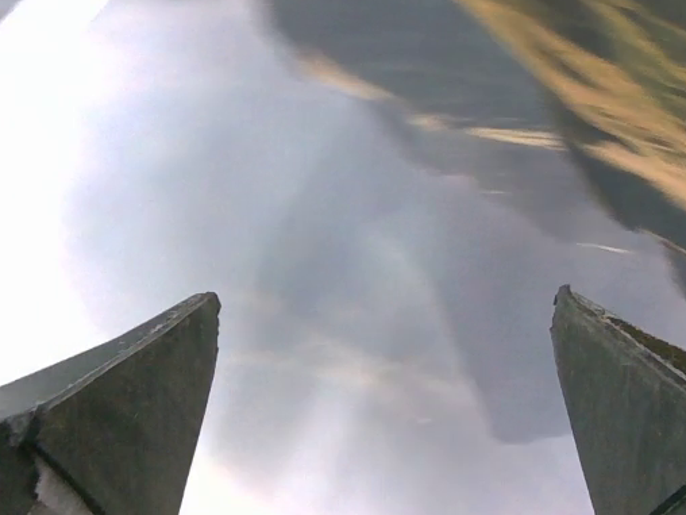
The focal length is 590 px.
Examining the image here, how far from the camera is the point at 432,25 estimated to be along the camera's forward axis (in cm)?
29.6

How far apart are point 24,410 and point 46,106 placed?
1.088 feet

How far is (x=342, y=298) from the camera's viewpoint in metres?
0.28

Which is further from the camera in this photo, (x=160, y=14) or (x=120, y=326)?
(x=160, y=14)

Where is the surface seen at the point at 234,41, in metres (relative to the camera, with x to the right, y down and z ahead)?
(-0.060, -0.122, 0.330)

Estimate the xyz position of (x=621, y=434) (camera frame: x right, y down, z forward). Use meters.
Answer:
(0.050, 0.032, 0.101)

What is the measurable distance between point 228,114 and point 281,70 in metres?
0.04

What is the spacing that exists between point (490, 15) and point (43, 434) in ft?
0.92

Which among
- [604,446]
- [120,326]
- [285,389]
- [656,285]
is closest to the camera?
[604,446]

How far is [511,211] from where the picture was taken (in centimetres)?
26.4

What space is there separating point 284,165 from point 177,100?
8.0cm

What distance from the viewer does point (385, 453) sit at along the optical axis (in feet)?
0.84

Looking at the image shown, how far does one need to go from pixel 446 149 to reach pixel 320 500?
0.562 ft

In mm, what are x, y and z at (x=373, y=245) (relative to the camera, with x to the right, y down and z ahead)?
(15, -6, 280)

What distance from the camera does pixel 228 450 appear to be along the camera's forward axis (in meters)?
0.28

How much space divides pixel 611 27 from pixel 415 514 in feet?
0.79

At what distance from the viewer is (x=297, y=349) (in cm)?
28.0

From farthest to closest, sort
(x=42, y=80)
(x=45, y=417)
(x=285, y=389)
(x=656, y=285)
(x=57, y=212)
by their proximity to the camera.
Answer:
(x=42, y=80), (x=57, y=212), (x=285, y=389), (x=656, y=285), (x=45, y=417)

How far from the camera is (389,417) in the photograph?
0.855 feet

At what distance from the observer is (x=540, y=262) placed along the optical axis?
0.836 ft

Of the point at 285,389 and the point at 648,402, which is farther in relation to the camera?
the point at 285,389

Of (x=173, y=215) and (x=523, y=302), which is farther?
(x=173, y=215)

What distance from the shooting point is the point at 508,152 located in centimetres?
27.0
